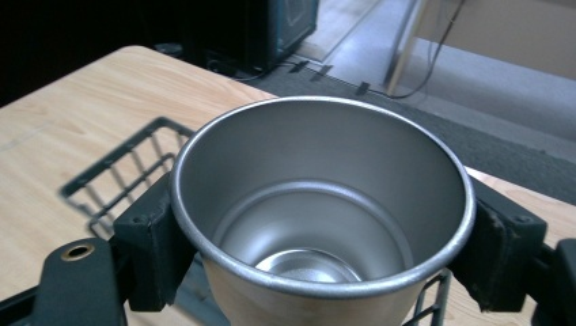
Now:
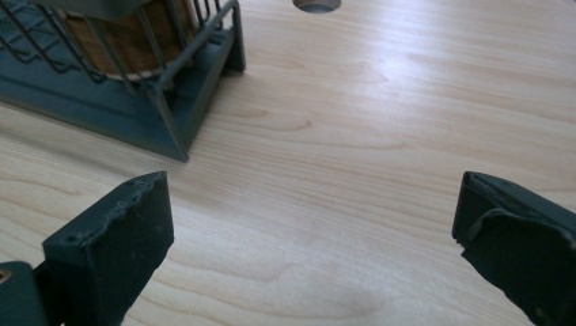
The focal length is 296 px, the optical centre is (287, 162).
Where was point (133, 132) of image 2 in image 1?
out of view
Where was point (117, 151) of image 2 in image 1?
out of view
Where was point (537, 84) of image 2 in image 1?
out of view
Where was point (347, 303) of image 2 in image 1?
out of view
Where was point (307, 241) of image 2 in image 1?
out of view
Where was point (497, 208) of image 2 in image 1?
on the gripper
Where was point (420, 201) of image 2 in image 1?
out of view
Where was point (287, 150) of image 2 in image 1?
out of view
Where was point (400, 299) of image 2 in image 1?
out of view
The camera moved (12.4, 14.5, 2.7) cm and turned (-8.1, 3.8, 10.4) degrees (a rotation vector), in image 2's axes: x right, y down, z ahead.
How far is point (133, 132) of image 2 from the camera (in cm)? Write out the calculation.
In image 1: out of view, so can't triangulate
Estimated depth ≈ 18.4 cm
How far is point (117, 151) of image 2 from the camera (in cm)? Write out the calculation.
In image 1: out of view, so can't triangulate
Estimated depth ≈ 19.5 cm
